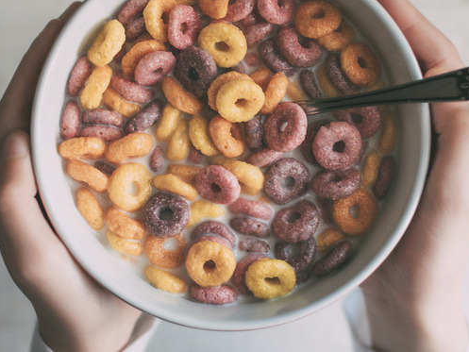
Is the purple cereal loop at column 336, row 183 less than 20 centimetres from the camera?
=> no
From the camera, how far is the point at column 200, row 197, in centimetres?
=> 26.9
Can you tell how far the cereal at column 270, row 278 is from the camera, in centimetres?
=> 27.2
